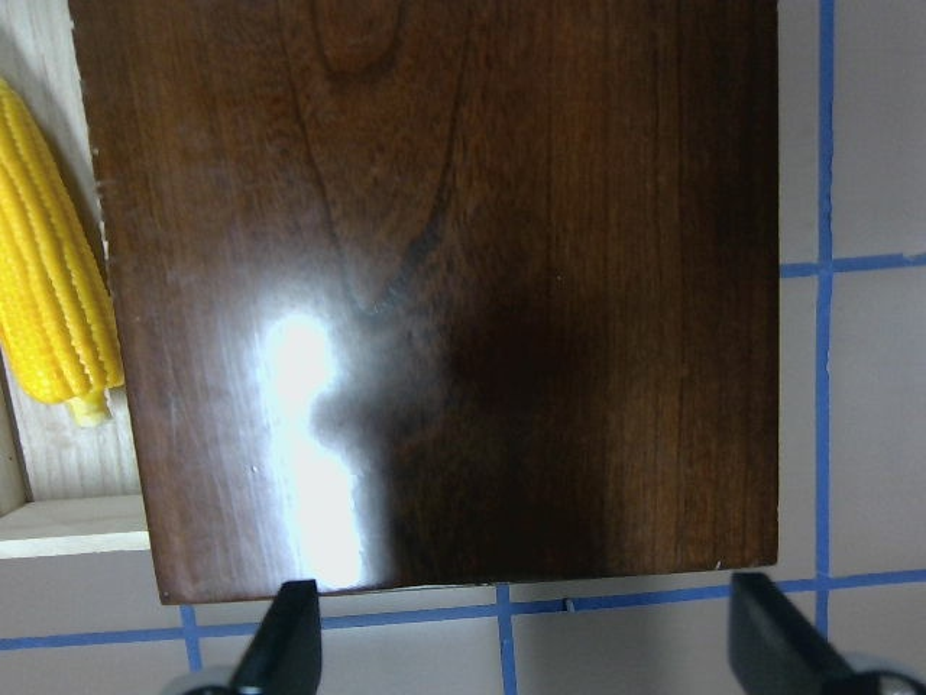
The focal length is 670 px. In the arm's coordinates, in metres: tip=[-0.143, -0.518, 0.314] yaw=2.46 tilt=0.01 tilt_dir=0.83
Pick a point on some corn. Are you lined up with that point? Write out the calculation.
Corn: pixel (60, 340)
Going straight down, the gripper lands at: (499, 457)
Error right in the picture ≈ -0.212 m
Error up in the picture ≈ 0.047 m
Picture right, in the arm's axes = (cos(yaw), sin(yaw)) = (cos(2.46), sin(2.46)) = (-0.777, 0.630)
Picture up, in the arm's axes = (-sin(yaw), cos(yaw)) = (-0.630, -0.777)
Move = error right × picture right + error up × picture up = -0.212 × (-0.777, 0.630) + 0.047 × (-0.630, -0.777) = (0.135, -0.170) m
Target = tip + move = (-0.143, -0.518) + (0.135, -0.170) = (-0.008, -0.688) m
Length of the move = √(0.135² + (-0.170)²) = 0.217 m
Lined up (within 0.02 m)? 0.217 ≥ 0.02, so no
